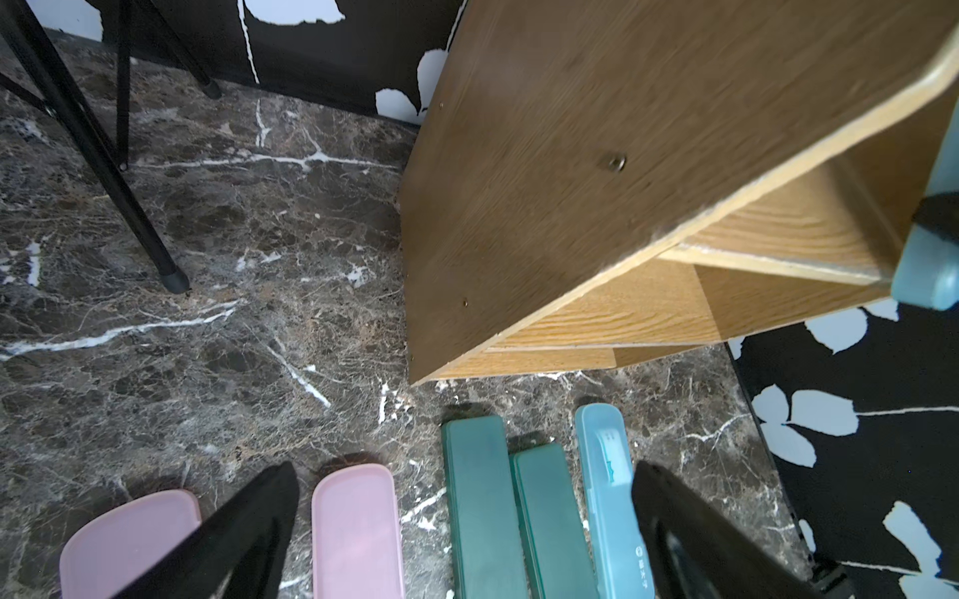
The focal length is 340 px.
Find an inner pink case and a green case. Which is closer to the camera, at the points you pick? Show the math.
Inner pink case: at (357, 545), depth ≈ 29.5 cm
Green case: at (551, 525), depth ≈ 36.5 cm
Compare the depths: 29.5 < 36.5
Answer: inner pink case
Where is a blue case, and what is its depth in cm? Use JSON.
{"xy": [621, 558], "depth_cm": 39.0}
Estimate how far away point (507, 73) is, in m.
0.215
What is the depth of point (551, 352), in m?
0.462
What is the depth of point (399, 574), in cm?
30.1
